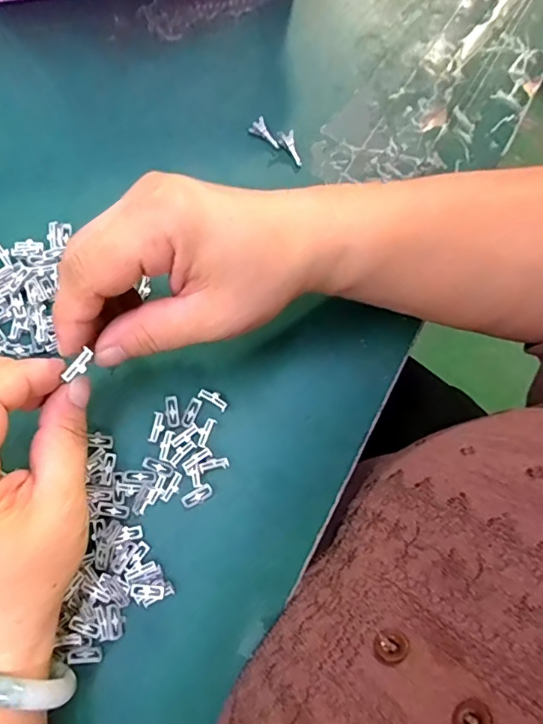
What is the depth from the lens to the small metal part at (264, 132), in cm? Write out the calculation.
Edges: (258, 118), (278, 151)
True span parallel to the image plane: about 2.3 cm
Span in the image = sqrt((278 - 258)^2 + (151 - 118)^2) = 39 px
Focal length: about 510 px
Distance from the camera = focal length * true span / span in the image = 510 * 2.3 / 39 = 30.1 cm
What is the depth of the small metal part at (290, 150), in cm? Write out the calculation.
Edges: (288, 131), (299, 169)
True span parallel to the image plane: about 2.4 cm
Span in the image = sqrt((299 - 288)^2 + (169 - 131)^2) = 40 px
Distance from the camera = focal length * true span / span in the image = 510 * 2.4 / 40 = 30.6 cm
